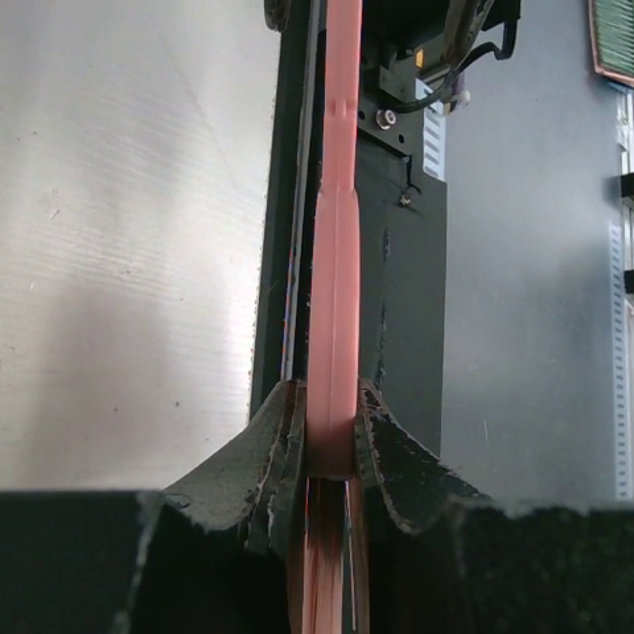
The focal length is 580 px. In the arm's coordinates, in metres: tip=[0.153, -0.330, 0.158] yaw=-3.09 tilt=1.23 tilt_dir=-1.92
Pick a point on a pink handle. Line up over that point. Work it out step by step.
Pink handle: pixel (334, 291)
Spot straight below the gripper: (94, 404)
Gap right in the image ~ -0.019 m (measured in the arm's xy plane; from this camera angle, the point appears right of the landing spot)
Gap up in the image ~ 0.022 m
Image right, in the arm's axes = (cos(yaw), sin(yaw)) = (cos(-3.09), sin(-3.09)) = (-0.999, -0.052)
Image up, in the arm's axes = (-sin(yaw), cos(yaw)) = (0.052, -0.999)
Move = gap right * image right + gap up * image up = -0.019 * (-0.999, -0.052) + 0.022 * (0.052, -0.999) = (0.020, -0.021) m
New position = tip + move = (0.153, -0.330) + (0.020, -0.021) = (0.173, -0.351) m
Length of the move = sqrt(0.020**2 + (-0.021)**2) = 0.029 m
Lined up already (within 0.02 m)? 0.029 >= 0.02, so no
